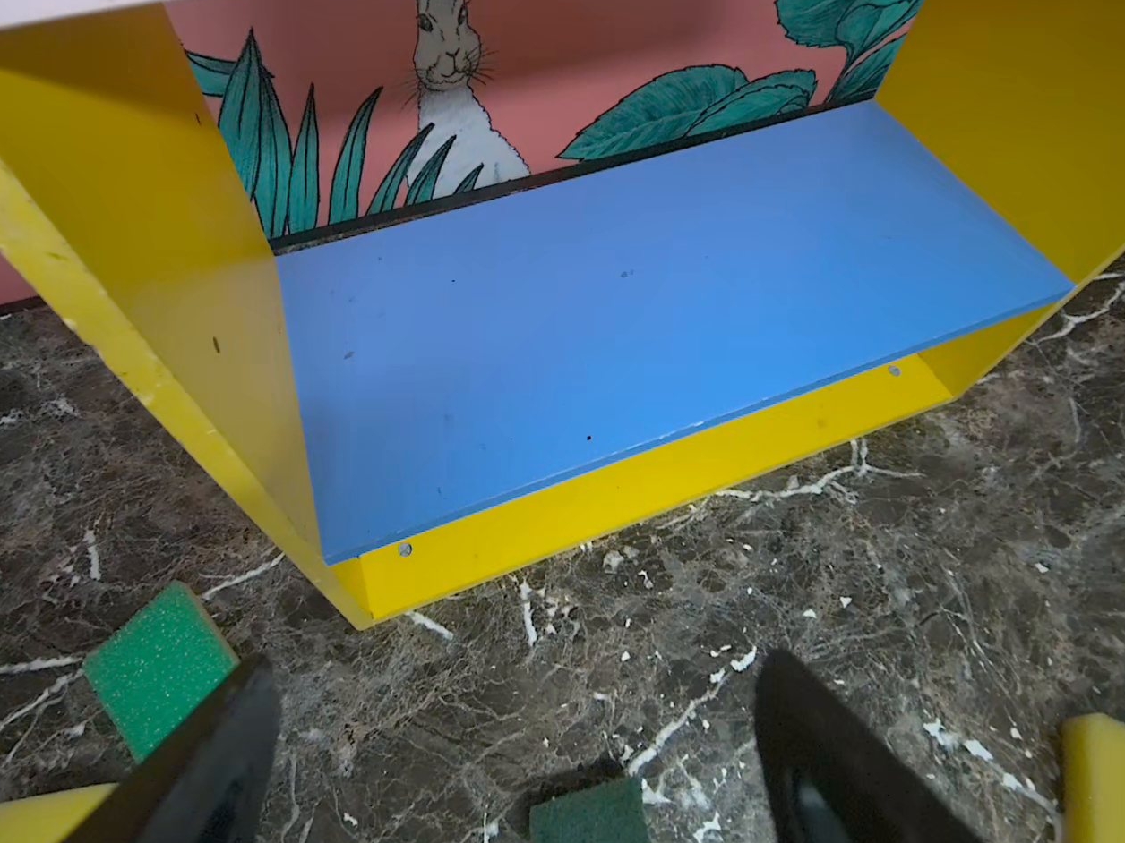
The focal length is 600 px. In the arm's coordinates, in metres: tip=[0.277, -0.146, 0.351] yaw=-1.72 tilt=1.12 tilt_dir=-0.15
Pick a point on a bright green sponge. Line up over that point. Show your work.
Bright green sponge: pixel (167, 657)
Where the gripper would land: (510, 793)
Gap right in the image ~ -0.221 m
Gap up in the image ~ 0.069 m
Image right, in the arm's axes = (cos(yaw), sin(yaw)) = (cos(-1.72), sin(-1.72)) = (-0.149, -0.989)
Image up, in the arm's axes = (-sin(yaw), cos(yaw)) = (0.989, -0.149)
Move = gap right * image right + gap up * image up = -0.221 * (-0.149, -0.989) + 0.069 * (0.989, -0.149) = (0.101, 0.208) m
Target = tip + move = (0.277, -0.146) + (0.101, 0.208) = (0.378, 0.062) m
Distance to move = sqrt(0.101**2 + 0.208**2) = 0.231 m
Lined up already (within 0.02 m)? 0.231 >= 0.02, so no
